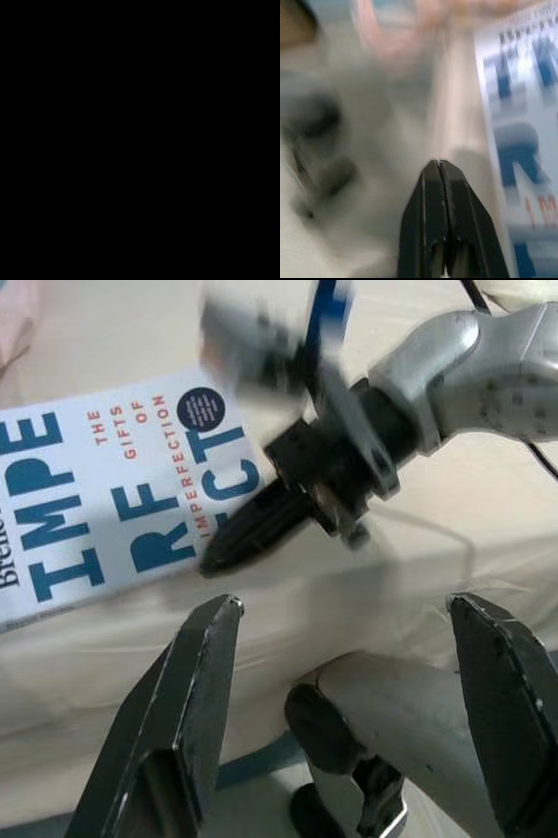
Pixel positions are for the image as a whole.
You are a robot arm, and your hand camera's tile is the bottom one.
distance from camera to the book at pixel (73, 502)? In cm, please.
Roughly 31.5 cm.
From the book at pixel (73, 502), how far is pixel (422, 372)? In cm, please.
Roughly 22.8 cm.
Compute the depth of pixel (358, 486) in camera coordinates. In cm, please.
Roughly 26.2 cm.
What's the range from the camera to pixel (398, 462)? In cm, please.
Roughly 27.4 cm.
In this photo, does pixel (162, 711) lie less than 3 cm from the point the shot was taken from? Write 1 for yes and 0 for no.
0
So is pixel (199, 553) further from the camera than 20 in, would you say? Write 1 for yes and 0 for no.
0
